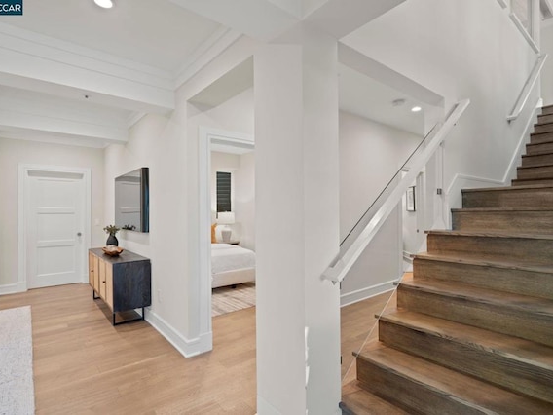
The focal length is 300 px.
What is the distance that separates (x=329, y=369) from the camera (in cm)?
161

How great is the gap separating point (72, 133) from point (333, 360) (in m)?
4.20

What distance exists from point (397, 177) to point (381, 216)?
0.42 meters

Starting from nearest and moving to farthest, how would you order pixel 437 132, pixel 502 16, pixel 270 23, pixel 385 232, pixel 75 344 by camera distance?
1. pixel 270 23
2. pixel 385 232
3. pixel 437 132
4. pixel 75 344
5. pixel 502 16

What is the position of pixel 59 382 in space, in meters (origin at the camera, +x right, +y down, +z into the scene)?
(-1.69, 1.37, 2.30)

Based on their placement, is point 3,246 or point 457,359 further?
point 3,246

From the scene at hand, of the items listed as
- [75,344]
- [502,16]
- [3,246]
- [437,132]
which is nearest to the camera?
[437,132]

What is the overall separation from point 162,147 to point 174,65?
90 centimetres

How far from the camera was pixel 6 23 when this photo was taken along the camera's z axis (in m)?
2.03

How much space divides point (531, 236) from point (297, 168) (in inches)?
62.7

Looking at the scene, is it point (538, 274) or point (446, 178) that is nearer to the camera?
point (538, 274)

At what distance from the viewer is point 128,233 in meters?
4.35

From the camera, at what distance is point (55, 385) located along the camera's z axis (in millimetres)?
2262

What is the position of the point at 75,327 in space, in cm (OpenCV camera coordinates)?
(-231, 138, 337)

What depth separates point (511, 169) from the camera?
359cm

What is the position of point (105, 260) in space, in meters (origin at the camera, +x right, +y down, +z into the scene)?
(-2.09, 0.65, 3.60)

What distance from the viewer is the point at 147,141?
11.9 ft

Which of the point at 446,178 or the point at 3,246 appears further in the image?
the point at 3,246

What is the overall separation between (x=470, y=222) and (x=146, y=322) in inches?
140

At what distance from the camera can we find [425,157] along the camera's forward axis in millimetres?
2205

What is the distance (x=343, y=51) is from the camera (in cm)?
182

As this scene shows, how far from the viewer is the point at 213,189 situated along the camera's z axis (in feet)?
22.5

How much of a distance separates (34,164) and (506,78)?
7.22 m
